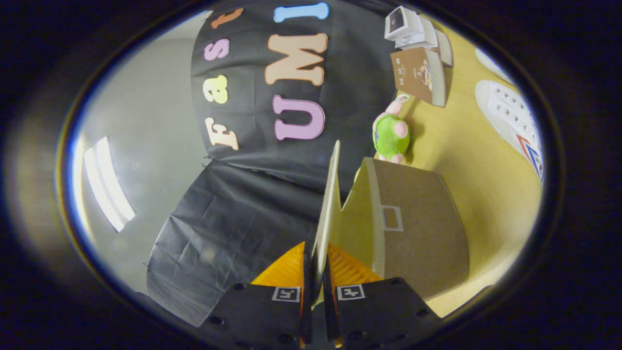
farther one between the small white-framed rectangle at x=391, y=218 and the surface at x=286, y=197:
surface at x=286, y=197
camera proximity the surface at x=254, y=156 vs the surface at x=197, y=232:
surface at x=197, y=232
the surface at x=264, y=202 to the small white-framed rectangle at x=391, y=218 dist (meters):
0.99
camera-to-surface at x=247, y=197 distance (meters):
1.07
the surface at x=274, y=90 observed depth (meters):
0.74
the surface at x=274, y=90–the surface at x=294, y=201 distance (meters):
0.82
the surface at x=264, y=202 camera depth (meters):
1.05
